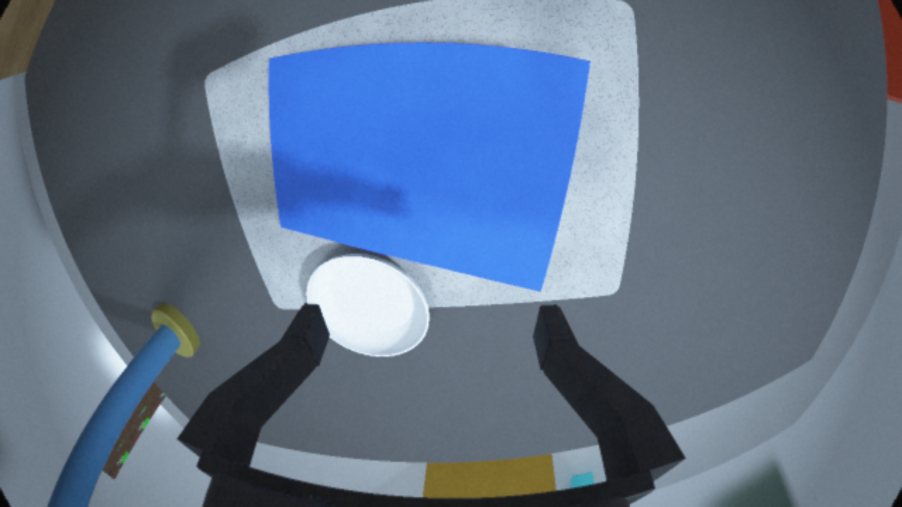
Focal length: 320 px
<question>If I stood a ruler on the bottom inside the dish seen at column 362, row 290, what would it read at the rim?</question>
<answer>around 0.7 in</answer>
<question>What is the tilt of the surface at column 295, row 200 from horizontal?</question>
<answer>around 14 degrees</answer>
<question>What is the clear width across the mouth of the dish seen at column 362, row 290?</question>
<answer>around 4.2 in</answer>
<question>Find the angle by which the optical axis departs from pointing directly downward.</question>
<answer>around 30 degrees</answer>
